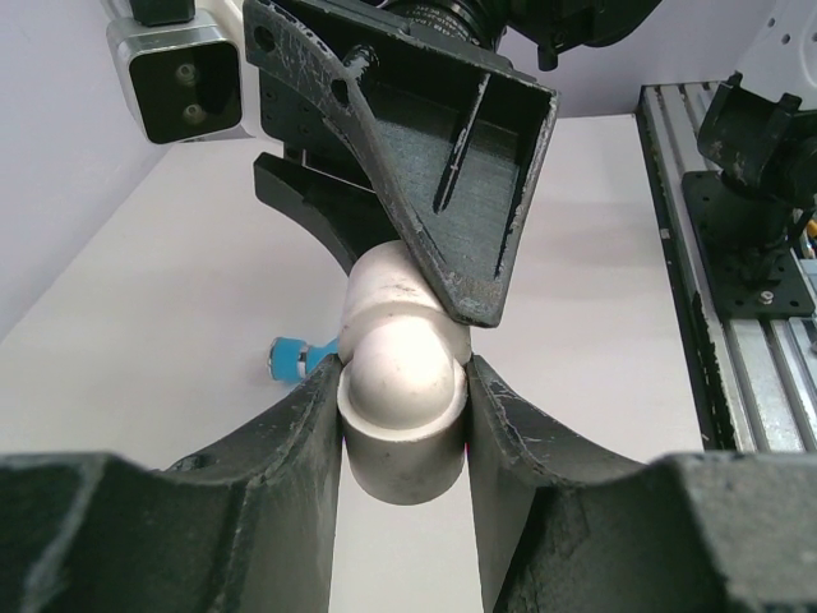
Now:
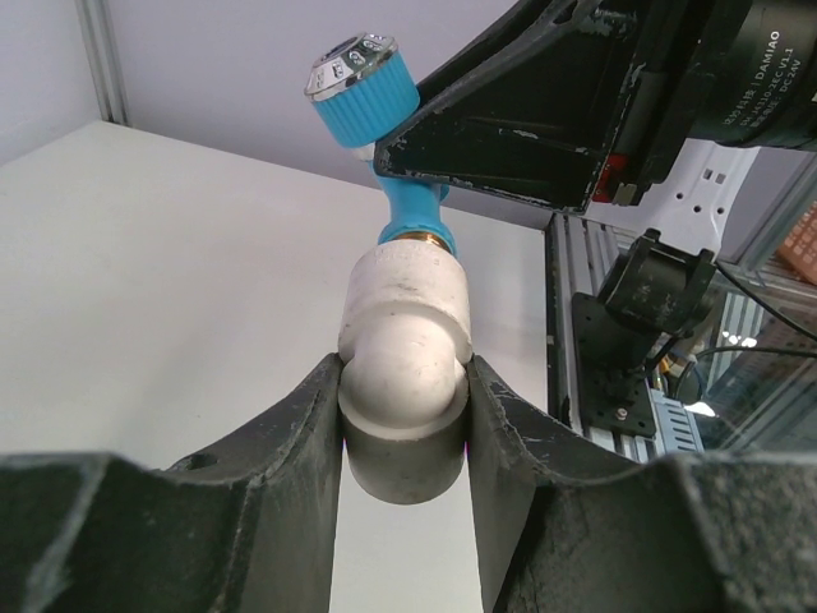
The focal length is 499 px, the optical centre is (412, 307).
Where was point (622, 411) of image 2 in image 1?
[766, 294]
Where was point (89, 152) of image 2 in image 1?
[177, 176]
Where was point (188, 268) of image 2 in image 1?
[286, 259]
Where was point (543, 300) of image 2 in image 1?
[648, 192]
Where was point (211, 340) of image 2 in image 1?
[323, 321]
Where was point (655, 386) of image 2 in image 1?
[806, 255]
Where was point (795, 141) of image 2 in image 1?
moved
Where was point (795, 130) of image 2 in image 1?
moved
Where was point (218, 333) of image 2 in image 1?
[328, 313]
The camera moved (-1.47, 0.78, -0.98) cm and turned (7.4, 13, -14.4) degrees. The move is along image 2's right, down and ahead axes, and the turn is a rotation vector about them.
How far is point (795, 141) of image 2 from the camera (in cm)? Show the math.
Match in image 1: it moved, so can't triangulate
Depth by eye ≈ 17.7 cm
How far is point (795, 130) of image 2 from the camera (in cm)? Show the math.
Match in image 1: it moved, so can't triangulate
Depth by eye ≈ 17.3 cm
